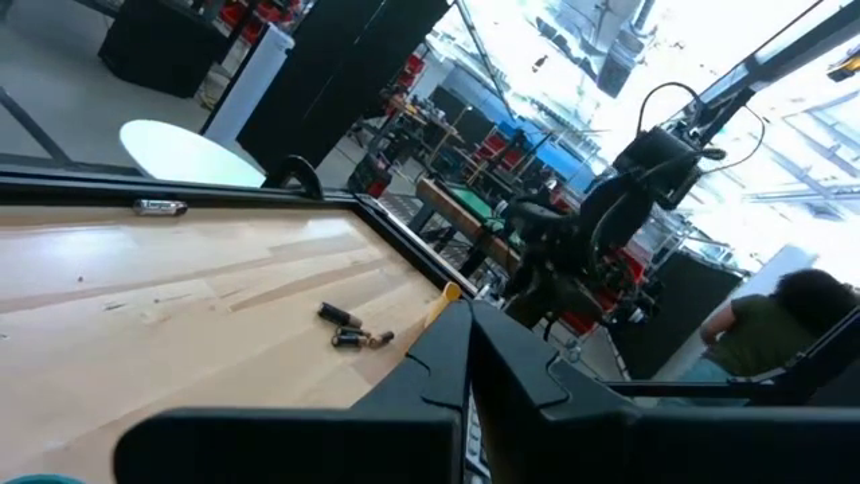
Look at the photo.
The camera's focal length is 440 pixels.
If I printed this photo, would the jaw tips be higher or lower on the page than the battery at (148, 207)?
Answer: lower
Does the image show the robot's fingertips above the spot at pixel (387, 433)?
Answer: yes
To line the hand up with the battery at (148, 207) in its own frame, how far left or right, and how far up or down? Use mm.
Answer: 272 left, 46 down
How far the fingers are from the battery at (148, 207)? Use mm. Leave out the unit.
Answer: 397
